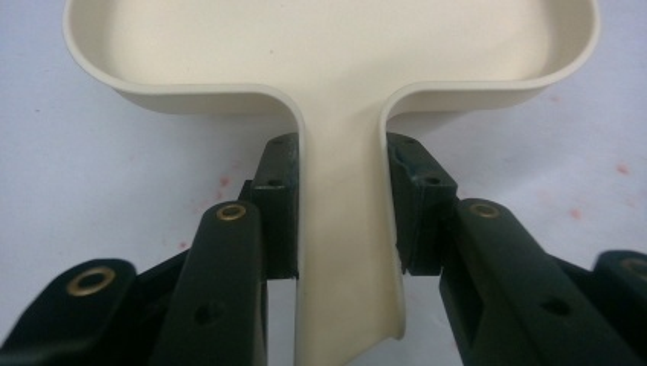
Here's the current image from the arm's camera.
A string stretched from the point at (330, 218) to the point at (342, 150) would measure 0.023 m.
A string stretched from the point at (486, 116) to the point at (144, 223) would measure 0.169 m.
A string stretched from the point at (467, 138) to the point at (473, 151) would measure 0.007 m.
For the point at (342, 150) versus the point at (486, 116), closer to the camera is the point at (342, 150).
